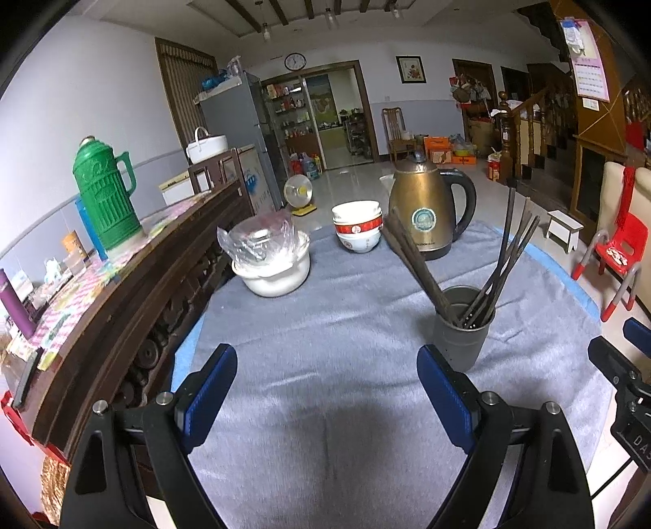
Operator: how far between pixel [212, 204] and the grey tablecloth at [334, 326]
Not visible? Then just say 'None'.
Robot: 53.6 cm.
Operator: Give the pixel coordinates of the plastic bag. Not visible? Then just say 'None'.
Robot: [271, 261]
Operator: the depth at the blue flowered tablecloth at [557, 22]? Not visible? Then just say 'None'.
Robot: None
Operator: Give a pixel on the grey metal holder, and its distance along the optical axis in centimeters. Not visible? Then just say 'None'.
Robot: [462, 333], 25.2 cm
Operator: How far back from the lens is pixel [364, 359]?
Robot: 36.6 cm.
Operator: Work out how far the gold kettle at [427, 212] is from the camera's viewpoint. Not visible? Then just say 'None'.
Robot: 46.8 cm.
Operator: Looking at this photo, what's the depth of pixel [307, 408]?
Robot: 31.6 cm.
